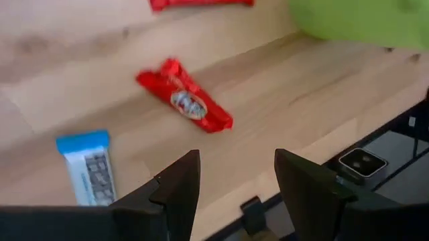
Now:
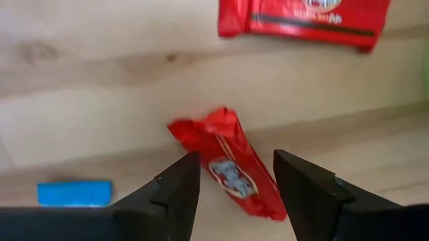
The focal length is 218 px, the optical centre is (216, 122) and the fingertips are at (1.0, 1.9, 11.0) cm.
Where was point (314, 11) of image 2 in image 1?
out of view
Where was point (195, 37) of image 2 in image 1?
[137, 15]
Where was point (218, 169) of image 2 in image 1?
[177, 101]
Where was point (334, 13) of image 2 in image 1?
out of view
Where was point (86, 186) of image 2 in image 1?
[89, 136]
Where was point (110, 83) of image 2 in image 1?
[90, 57]
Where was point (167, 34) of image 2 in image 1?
[119, 16]
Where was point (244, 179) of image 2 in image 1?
[196, 103]
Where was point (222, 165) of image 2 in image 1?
[178, 96]
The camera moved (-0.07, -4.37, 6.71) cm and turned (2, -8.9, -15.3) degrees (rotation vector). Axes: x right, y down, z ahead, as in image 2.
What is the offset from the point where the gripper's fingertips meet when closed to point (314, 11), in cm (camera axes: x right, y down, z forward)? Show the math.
Match in image 1: out of view, so can't triangulate
Estimated depth ≈ 10.4 cm
Right of the camera = (x - centre x) * depth / focal length = (314 - 216) * 10.4 / 218 = 4.7 cm
Down from the camera = (y - centre y) * depth / focal length = (11 - 122) * 10.4 / 218 = -5.3 cm
Offset = (right, down, depth) - fingertips = (4.7, -5.3, 10.4) - (1.0, 1.9, 11.0) = (3.7, -7.2, -0.6) cm
If I closed now, would that point be between the fingertips? no
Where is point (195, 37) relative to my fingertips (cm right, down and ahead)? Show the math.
Match in image 1: (137, 15)
Lens distortion: small
Without the rotation = (137, 15) rotated by (-2, 8.9, 15.3) degrees = (202, 16)
Parallax in y = 16 - 37 = -21 px
Pixels from centre = 16 - 122 = -106 px
Depth = (focal length * move down - pixels from centre * move ahead) / parallax = (218 * (-4.37) - (-106) * 6.71) / (-21) = (-952.66 - (-711.26)) / (-21) = -241.4 / (-21) = 11.5 cm
Right of the camera = (x - centre x) * depth / focal length = (195 - 216) * 11.5 / 218 = -1.1 cm
Down from the camera = (y - centre y) * depth / focal length = (37 - 122) * 11.5 / 218 = -4.5 cm
Offset = (right, down, depth) - fingertips = (-1.1, -4.5, 11.5) - (1.0, 1.9, 11.0) = (-2.1, -6.4, 0.5) cm
If I closed now, would that point be between the fingertips? no
